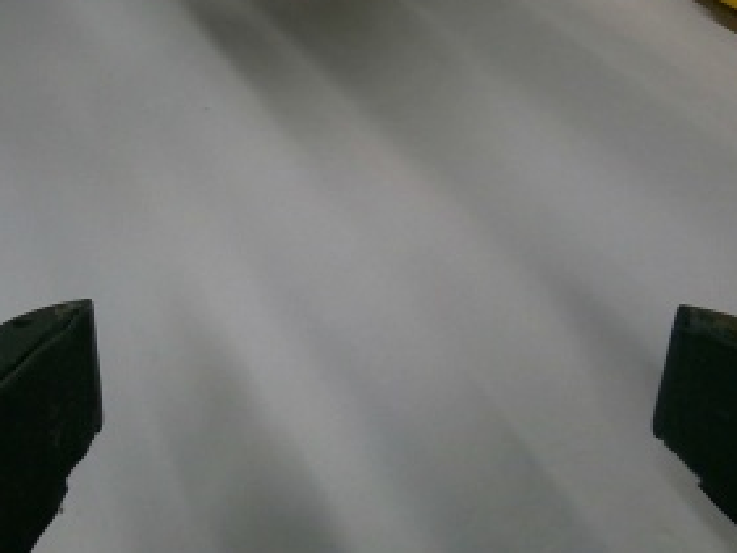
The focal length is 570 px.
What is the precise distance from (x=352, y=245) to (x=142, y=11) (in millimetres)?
138

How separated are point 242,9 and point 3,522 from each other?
20.1cm

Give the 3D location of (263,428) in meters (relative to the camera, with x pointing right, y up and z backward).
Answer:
(-0.024, -0.034, -0.127)

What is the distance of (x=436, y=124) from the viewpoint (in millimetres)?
180

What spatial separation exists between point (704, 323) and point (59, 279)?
0.146 meters

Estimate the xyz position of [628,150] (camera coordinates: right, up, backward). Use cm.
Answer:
(7.6, 3.7, -17.4)

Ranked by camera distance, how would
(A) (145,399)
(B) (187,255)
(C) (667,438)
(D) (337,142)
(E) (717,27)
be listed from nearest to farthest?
1. (C) (667,438)
2. (A) (145,399)
3. (B) (187,255)
4. (D) (337,142)
5. (E) (717,27)

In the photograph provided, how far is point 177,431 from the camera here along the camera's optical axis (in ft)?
0.416

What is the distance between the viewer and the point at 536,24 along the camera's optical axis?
206 mm

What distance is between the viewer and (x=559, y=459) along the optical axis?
125mm

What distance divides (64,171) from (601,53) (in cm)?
17.9

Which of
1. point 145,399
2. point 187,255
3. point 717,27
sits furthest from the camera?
point 717,27

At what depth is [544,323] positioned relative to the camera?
0.143m

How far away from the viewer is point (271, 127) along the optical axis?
0.179 metres

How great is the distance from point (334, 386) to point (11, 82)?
0.534 feet

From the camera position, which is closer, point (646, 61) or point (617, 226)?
point (617, 226)

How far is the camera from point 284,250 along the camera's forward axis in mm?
154

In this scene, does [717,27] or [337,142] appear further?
[717,27]

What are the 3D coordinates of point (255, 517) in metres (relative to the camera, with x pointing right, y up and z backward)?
(-0.024, -0.050, -0.117)

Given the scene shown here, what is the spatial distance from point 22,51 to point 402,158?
0.492 feet

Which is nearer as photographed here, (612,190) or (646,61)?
(612,190)

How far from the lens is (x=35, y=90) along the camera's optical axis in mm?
189

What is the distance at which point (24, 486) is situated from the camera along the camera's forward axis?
0.061m
